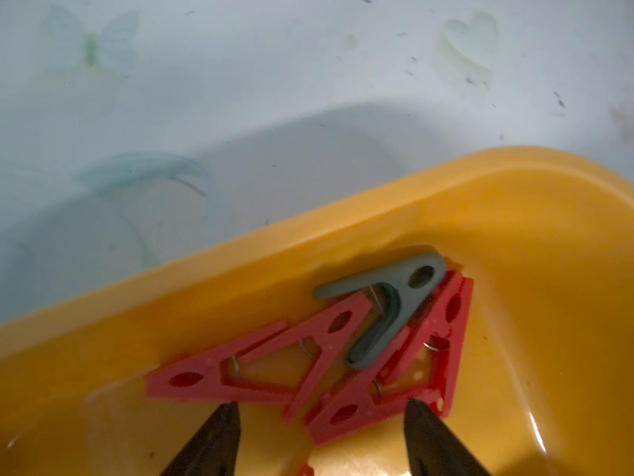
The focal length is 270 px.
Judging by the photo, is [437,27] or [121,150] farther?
[437,27]

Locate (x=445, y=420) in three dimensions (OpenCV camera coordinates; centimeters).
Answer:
(5.6, 7.4, 11.0)

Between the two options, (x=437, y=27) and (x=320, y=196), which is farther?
(x=437, y=27)

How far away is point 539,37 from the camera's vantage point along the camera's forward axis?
15.5cm

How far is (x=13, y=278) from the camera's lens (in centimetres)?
10.8

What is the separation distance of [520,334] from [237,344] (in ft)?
0.39

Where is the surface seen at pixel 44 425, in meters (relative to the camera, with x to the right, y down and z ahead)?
(-0.101, 0.065, 0.097)

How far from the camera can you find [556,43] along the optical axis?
0.512ft

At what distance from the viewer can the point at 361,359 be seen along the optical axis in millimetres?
105

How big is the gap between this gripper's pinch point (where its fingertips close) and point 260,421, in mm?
30

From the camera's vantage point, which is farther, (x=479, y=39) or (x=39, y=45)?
(x=479, y=39)

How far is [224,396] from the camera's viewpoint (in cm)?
10.2

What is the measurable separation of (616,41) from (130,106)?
10.60 inches

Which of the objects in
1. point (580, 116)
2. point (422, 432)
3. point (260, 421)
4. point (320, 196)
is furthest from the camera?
point (580, 116)

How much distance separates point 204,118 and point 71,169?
0.194ft

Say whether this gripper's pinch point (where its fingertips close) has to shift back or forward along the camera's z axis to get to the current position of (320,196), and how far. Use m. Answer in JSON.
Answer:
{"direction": "forward", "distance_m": 0.034}

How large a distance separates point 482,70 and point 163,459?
0.23 meters

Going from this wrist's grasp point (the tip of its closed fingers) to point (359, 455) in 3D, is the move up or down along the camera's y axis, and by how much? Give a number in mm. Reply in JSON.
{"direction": "down", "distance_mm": 28}

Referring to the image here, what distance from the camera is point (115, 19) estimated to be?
0.13m

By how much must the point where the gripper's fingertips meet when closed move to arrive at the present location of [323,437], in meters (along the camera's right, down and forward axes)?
(0.001, 0.020, 0.011)

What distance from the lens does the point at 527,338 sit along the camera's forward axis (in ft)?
0.36

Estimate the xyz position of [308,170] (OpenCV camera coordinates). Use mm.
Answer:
(-4, -29, 128)

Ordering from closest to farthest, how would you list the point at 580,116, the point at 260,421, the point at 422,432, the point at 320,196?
the point at 422,432, the point at 260,421, the point at 320,196, the point at 580,116

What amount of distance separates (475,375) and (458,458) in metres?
0.07

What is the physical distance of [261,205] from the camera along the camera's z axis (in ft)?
0.40

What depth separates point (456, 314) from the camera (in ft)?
0.36

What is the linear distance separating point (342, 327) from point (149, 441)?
0.08 m
